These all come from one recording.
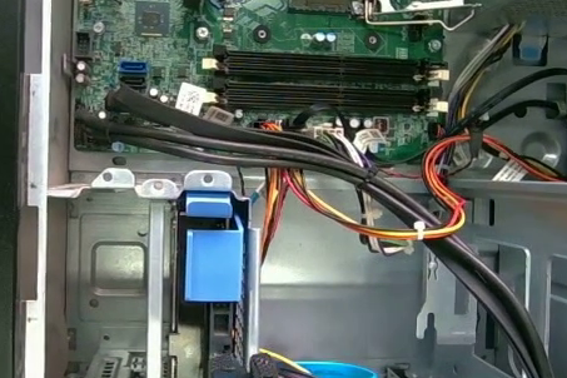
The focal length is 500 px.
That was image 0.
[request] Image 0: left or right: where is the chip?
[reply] left
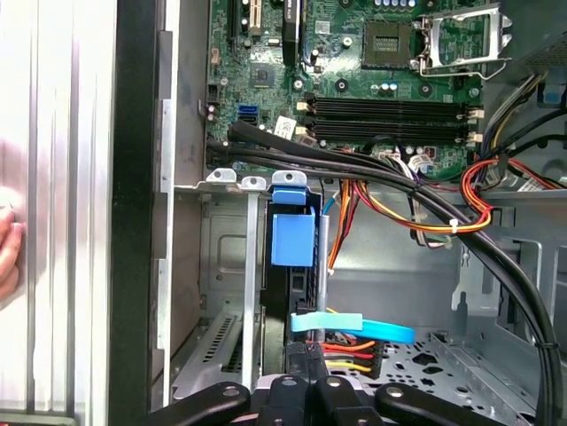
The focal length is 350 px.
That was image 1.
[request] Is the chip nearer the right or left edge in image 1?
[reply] right
